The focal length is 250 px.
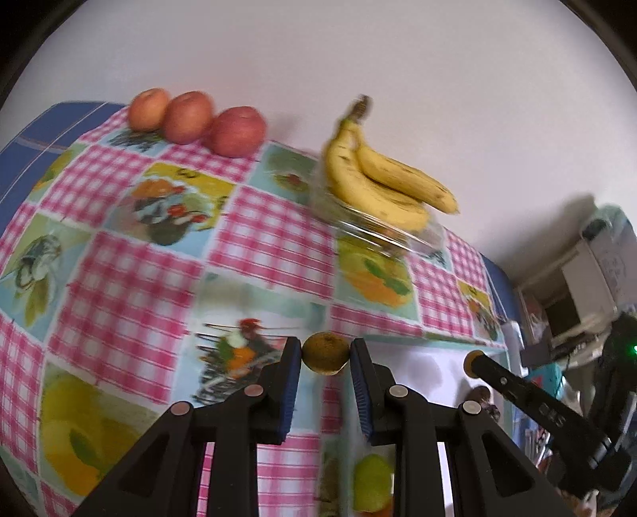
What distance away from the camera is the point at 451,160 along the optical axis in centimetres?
34.6

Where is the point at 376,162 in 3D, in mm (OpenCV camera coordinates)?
(63, -139, 261)

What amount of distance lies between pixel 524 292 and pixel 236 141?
0.812m

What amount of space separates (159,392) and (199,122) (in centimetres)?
30.9

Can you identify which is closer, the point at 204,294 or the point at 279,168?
the point at 204,294

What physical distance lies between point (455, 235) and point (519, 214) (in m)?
0.183

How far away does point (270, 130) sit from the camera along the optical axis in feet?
1.097

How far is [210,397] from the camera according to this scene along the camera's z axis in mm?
155

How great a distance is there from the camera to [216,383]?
0.533 feet

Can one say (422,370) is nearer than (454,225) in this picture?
Yes

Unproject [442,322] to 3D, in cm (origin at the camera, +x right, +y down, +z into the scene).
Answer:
(16.2, 5.7, 30.0)

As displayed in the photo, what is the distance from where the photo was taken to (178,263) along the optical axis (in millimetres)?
189

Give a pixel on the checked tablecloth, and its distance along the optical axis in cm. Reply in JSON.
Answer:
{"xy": [259, 235], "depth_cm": 24.0}

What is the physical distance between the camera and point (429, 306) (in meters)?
0.304

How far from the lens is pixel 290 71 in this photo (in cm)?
25.6

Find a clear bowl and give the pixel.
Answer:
(370, 231)

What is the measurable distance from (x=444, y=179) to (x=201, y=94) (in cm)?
41.6

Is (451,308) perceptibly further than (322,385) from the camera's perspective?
Yes

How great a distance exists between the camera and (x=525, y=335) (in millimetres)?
475
